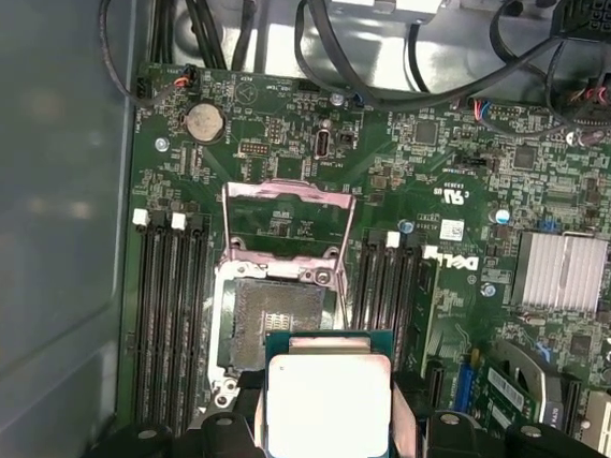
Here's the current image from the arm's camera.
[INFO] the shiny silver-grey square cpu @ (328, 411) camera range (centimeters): 14.4
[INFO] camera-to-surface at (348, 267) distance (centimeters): 24.9
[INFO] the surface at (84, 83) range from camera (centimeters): 18.3
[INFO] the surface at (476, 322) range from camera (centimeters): 25.3
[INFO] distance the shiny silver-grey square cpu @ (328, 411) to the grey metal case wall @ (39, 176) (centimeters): 13.6
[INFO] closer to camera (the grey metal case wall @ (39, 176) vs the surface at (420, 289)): grey metal case wall @ (39, 176)
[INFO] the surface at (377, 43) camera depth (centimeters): 24.8
